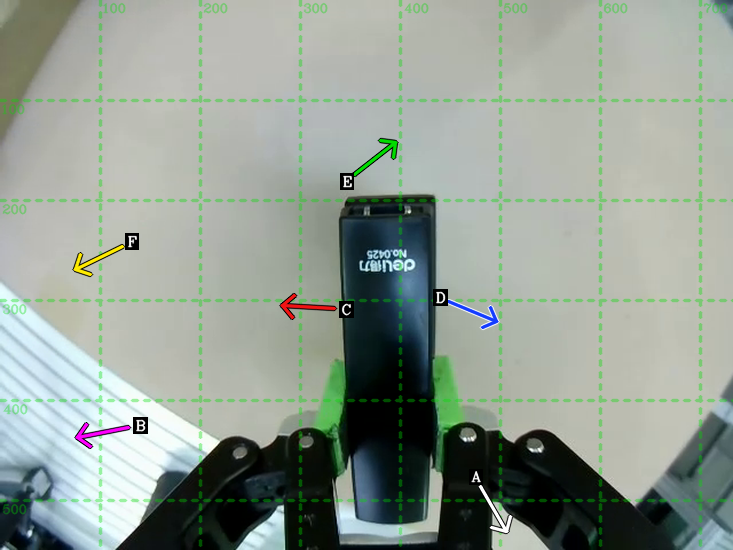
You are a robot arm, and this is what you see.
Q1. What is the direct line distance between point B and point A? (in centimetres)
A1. Around 53.2cm.

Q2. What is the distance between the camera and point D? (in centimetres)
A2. Around 29.2cm.

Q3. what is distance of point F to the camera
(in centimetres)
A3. Around 25.0cm.

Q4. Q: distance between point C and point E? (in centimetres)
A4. Around 12.9cm.

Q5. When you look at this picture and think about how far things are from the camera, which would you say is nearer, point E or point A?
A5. Point E.

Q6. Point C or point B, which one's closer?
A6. Point C.

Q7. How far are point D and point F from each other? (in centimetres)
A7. Around 31.1cm.

